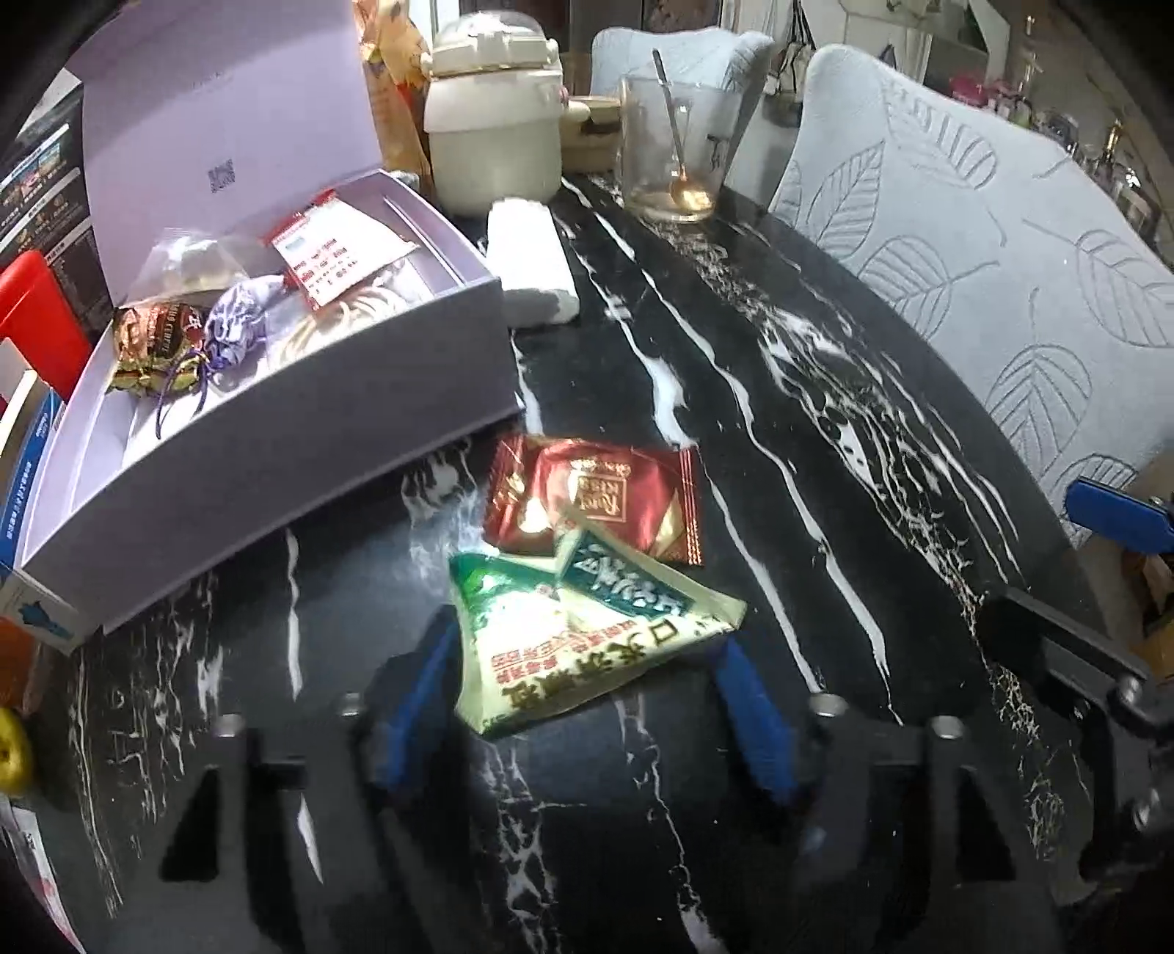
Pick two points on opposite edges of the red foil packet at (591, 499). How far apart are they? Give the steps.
True size ≈ 6.6 cm
Edges: (489, 491), (697, 508)
Apparent size = √((697 − 489)² + (508 − 491)²) = 209 px
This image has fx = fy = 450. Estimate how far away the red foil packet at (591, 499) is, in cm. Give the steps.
Distance = focal length × true size ÷ apparent size = 450 × 6.6 ÷ 209 = 14.2 cm
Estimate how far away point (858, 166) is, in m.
0.257
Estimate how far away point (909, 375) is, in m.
0.198
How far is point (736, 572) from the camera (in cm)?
13.4
